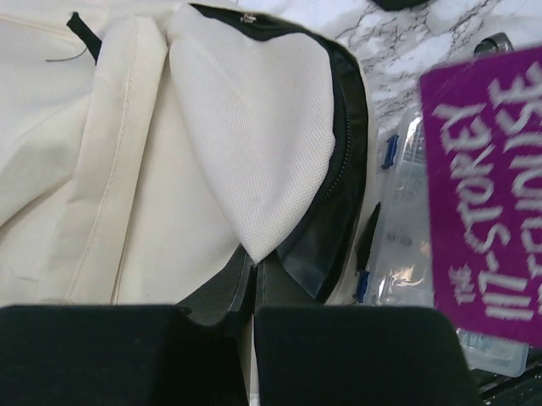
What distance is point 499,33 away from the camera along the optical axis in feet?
0.998

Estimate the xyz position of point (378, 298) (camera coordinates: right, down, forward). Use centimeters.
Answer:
(8.6, 7.5, 27.2)

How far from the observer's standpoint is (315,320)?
0.106 ft

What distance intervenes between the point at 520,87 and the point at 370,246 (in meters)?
0.185

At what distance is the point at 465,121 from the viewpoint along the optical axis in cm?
13.3

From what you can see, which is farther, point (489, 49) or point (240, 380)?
point (489, 49)

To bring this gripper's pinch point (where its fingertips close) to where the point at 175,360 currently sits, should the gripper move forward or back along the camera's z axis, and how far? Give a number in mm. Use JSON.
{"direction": "back", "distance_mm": 112}

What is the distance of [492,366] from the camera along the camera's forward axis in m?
0.262

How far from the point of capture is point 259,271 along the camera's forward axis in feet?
0.350

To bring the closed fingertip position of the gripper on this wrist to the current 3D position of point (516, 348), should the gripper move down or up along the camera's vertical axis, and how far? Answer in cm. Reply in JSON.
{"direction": "down", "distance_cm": 9.6}

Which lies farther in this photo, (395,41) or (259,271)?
(395,41)

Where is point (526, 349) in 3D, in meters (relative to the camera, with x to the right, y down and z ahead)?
(0.204, 0.115, 0.265)

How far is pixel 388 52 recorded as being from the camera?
0.327 meters

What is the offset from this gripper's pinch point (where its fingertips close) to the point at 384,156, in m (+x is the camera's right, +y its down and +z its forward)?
(0.113, -0.067, 0.168)

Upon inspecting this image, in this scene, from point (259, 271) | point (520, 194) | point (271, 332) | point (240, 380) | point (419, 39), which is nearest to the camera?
point (271, 332)

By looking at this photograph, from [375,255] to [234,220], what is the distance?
18.9 centimetres

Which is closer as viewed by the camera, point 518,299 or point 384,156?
point 518,299

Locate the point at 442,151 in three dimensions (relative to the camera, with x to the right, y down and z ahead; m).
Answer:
(0.073, -0.024, 0.142)

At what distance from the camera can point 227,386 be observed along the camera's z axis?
63mm

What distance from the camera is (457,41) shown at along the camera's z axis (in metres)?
0.326

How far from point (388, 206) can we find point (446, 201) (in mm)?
161

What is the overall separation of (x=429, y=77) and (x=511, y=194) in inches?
2.30

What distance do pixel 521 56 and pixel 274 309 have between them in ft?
0.437

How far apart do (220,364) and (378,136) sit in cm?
30.4

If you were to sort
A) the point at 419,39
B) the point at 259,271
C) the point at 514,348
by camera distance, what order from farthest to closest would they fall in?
the point at 419,39 > the point at 514,348 > the point at 259,271

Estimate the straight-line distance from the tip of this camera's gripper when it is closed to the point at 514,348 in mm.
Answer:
253

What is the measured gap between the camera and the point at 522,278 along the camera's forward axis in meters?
0.141
